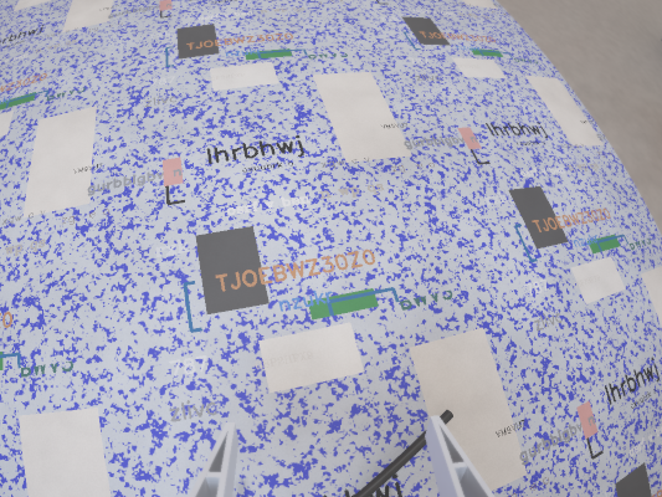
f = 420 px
pointing at the point at x=193, y=433: required horizontal and vertical move
In cm, please. Leave out the unit. Count right and down as positive. -5.6, +4.7
pointing at the point at x=437, y=128: required horizontal and vertical move
In cm, please. Leave out the unit. Positive means right and down. +8.2, -5.7
In image terms, is the point at x=138, y=367 left of the end effector? (Y/N) Y
